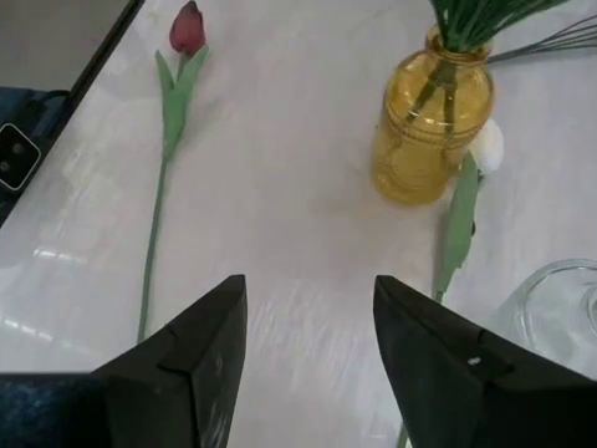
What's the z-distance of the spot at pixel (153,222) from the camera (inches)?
12.5 inches.
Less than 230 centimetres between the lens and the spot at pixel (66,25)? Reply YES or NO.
YES.
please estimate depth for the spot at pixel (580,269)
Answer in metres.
0.223 metres.
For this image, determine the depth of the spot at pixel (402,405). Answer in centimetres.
8.9 centimetres.
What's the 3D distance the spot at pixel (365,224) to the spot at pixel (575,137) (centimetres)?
19.3 centimetres.
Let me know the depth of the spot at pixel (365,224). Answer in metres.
0.316 metres.
